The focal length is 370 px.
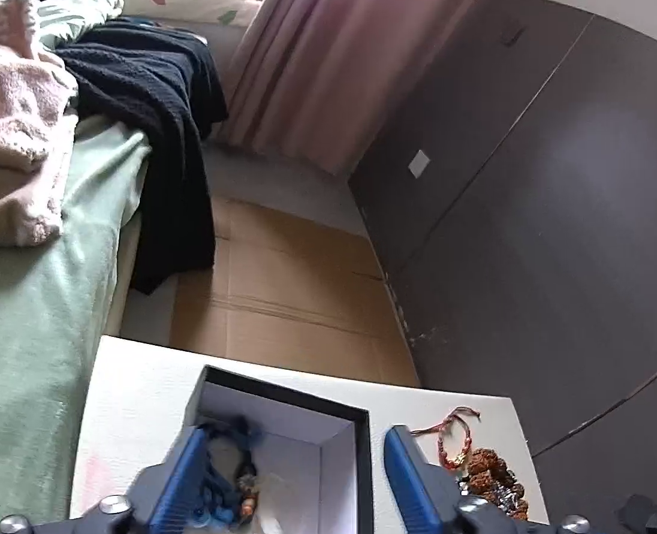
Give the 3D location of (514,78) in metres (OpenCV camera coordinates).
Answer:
(0.577, -0.610, 0.937)

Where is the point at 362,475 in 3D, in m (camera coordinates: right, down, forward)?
(0.022, 0.115, 0.182)

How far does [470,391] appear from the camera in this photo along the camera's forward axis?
33.08 inches

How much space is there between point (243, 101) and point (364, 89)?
0.472m

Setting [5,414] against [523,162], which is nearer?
[5,414]

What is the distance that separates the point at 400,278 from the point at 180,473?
1181mm

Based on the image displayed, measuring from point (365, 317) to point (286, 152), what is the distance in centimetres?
82.0

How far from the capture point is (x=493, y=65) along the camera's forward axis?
40.32 inches

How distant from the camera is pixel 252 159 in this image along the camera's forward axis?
1.487 m

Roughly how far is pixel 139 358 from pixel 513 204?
0.931 m

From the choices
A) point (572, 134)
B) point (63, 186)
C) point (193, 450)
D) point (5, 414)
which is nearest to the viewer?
point (193, 450)

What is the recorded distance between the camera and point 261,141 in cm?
145.0

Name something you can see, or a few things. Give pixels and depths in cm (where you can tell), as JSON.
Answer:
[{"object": "white table", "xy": [127, 388], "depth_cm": 20.0}, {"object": "blue beaded bracelet", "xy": [229, 483]}, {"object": "dark wardrobe", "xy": [589, 219], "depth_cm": 66.7}]

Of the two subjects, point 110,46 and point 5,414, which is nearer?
point 5,414

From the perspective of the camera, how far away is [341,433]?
21.9 centimetres

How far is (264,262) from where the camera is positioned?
1060 millimetres

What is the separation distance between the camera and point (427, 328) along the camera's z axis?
1049 millimetres

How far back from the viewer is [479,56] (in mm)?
1087
